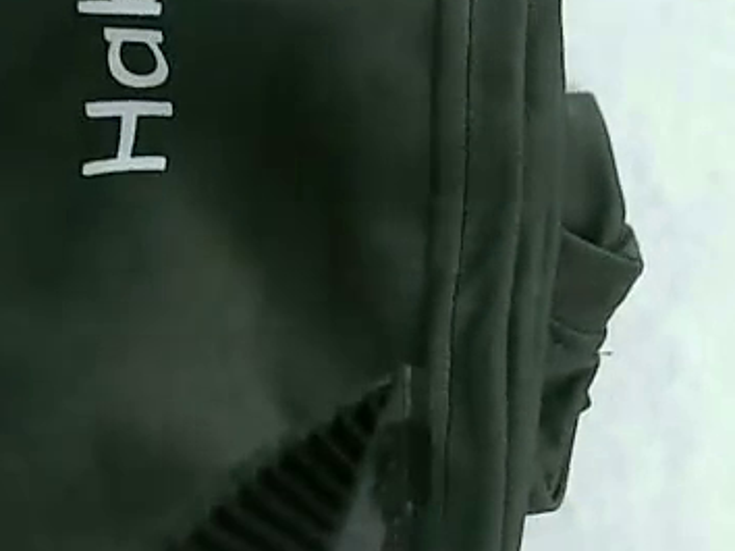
How far off is the spot at pixel (679, 527) from whoever took this picture? Answer: 20 cm, roughly.
How far is it from the spot at pixel (100, 520) over to the spot at pixel (364, 57)? Answer: About 11 cm apart.
How far does the camera sit from the spot at pixel (268, 223)? Answer: It's about 20 cm away.
What's the z-distance of the spot at pixel (117, 337) from the camera? Answer: 20 cm, roughly.
Looking at this photo, what's the depth of the spot at pixel (563, 34)? Answer: I'd say 21 cm.
